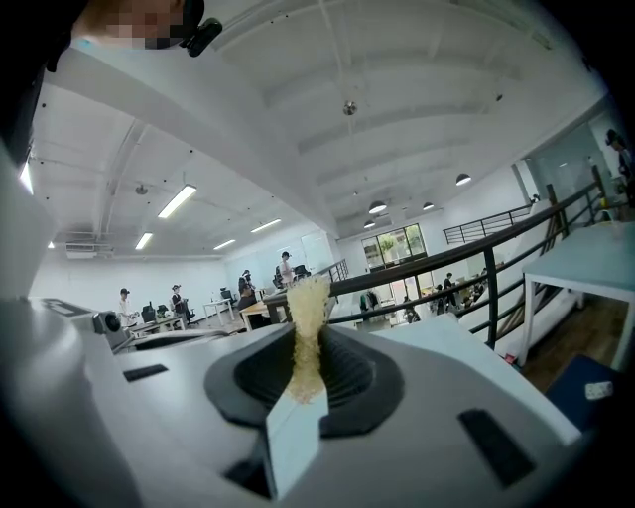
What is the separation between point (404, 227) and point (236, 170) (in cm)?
635.2

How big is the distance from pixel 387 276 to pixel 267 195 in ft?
14.242

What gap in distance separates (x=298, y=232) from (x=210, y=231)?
11.317 ft

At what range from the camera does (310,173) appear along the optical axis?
12.413 feet

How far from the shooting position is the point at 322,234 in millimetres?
5275

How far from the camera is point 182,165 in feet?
6.836

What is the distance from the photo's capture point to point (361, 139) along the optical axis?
9.484 ft

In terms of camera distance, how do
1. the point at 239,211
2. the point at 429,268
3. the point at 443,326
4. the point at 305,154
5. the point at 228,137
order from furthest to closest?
the point at 239,211 > the point at 305,154 > the point at 228,137 > the point at 429,268 > the point at 443,326

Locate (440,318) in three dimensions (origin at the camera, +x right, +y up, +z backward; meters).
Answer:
(0.605, -0.315, -0.546)

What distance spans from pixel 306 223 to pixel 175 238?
4.976 metres

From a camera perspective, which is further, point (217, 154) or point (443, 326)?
point (217, 154)

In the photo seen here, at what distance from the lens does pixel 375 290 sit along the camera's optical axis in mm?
6254

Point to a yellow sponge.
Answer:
[309,308]

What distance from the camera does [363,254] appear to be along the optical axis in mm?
6032

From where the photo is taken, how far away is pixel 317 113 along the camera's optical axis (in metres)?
2.107

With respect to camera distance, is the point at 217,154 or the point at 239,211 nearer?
the point at 217,154

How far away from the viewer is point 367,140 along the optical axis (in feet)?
9.604

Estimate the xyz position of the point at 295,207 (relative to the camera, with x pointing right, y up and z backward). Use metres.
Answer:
(-0.285, 0.769, -2.529)
